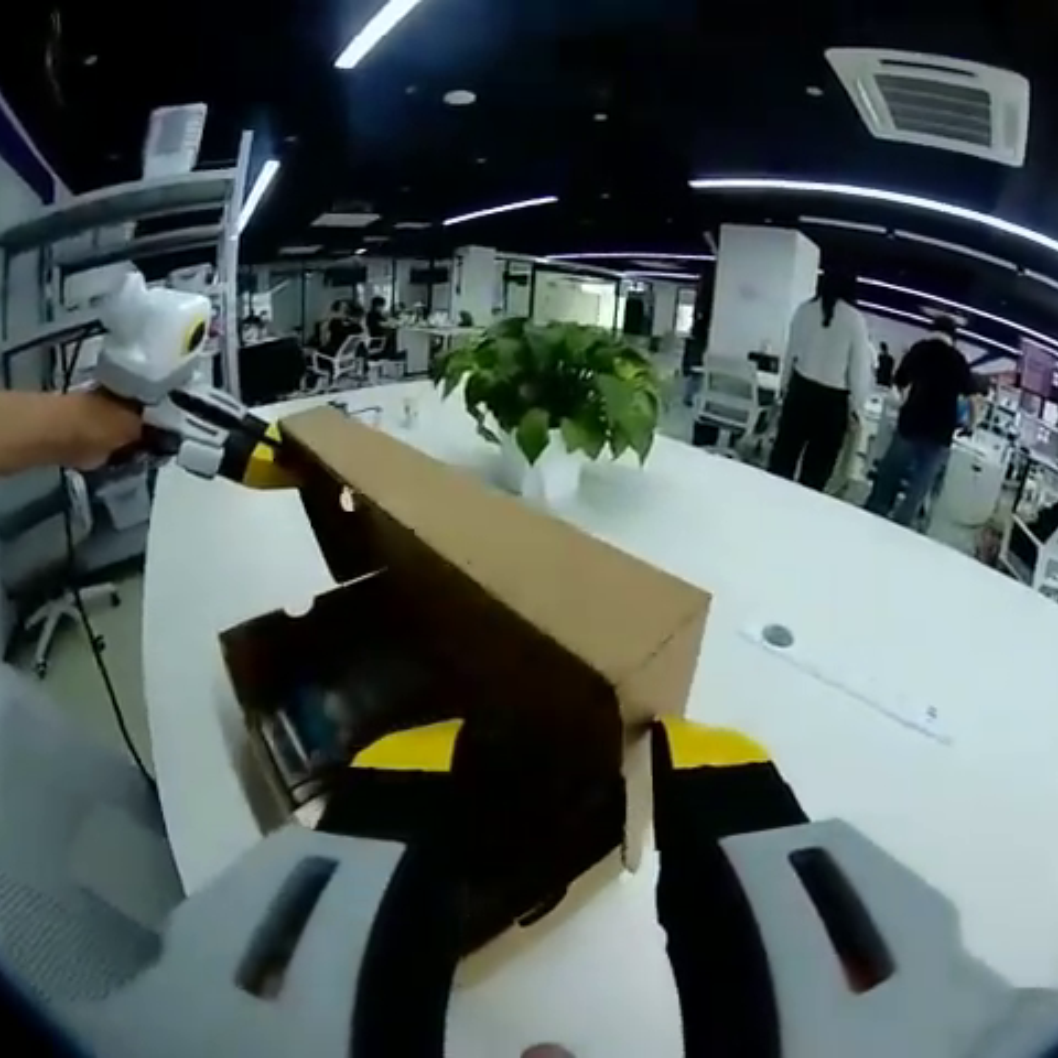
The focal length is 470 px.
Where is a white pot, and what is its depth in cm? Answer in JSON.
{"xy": [547, 483], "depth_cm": 76.2}
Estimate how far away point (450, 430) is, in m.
1.13
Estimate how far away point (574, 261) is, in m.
5.88
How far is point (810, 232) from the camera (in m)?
4.11
